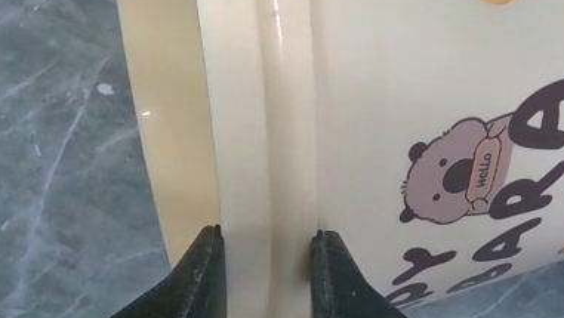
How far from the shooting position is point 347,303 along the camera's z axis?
96 millimetres

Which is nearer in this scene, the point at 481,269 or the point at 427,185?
the point at 427,185

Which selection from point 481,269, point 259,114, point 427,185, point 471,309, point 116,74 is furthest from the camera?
point 471,309

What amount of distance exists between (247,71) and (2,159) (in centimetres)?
25.0

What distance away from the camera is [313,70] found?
126 millimetres

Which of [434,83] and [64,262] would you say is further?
[64,262]

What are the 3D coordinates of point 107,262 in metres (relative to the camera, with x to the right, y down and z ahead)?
(-0.094, 0.056, 0.350)

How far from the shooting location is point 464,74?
143 millimetres

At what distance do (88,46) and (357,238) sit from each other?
9.01 inches

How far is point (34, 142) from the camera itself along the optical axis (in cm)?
33.3

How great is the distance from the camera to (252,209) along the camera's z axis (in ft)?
0.44

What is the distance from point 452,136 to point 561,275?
1.054ft

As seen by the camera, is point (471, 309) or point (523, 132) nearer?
point (523, 132)

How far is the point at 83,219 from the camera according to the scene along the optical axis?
1.130 feet

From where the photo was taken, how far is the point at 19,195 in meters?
0.34

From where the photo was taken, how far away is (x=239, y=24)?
119 millimetres

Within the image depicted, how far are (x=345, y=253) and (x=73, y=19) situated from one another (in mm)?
253

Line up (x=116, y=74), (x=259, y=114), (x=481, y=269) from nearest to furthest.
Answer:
(x=259, y=114)
(x=481, y=269)
(x=116, y=74)

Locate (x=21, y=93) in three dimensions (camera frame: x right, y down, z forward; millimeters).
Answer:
(-131, -33, 328)

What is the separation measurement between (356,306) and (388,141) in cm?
5.5

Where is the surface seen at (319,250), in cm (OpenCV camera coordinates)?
(0.8, 1.9, 13.0)

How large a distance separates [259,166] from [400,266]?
0.06 m

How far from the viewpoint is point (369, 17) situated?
5.16 inches
